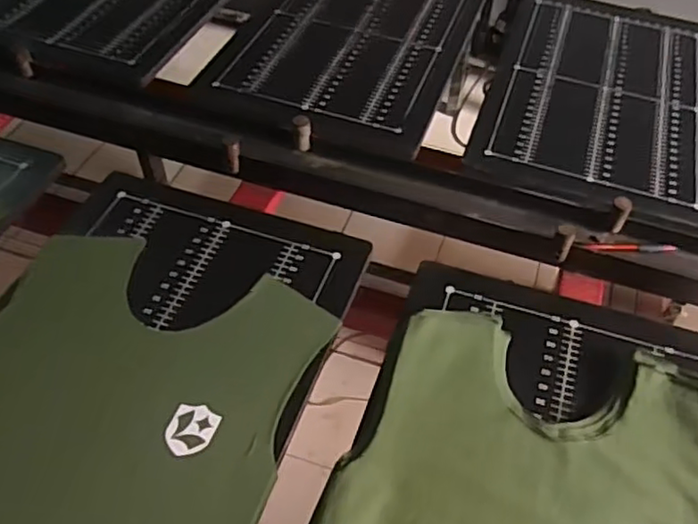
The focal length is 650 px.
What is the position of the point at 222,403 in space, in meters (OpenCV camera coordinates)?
(-0.141, 0.159, 0.737)

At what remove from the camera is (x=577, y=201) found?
0.94 metres

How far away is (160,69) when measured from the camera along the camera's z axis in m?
1.17

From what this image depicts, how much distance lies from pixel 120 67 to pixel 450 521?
3.054 feet

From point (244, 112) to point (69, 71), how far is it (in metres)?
0.32

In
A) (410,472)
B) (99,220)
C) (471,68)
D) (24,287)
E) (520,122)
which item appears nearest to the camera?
(410,472)

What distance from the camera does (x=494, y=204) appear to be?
928mm

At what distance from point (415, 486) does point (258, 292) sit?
0.32 metres

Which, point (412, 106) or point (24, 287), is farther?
point (412, 106)

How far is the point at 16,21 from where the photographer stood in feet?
4.03

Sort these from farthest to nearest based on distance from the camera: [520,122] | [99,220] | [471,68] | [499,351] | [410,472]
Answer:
[471,68]
[520,122]
[99,220]
[499,351]
[410,472]

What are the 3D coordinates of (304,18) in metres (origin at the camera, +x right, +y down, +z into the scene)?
(-0.085, -0.476, 1.263)

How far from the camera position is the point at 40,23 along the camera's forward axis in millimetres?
1229

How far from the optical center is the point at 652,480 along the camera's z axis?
2.174 ft

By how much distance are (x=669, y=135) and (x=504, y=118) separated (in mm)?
285

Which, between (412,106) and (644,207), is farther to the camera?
(412,106)

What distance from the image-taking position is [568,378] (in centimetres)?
75.4

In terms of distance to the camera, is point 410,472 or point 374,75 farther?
point 374,75

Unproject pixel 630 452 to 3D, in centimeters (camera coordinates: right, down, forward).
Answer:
(30.4, 20.5, 68.2)

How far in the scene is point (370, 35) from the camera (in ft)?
4.06

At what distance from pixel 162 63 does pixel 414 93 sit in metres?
0.46

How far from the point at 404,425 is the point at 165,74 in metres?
0.79

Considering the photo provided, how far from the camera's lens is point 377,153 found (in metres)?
1.02
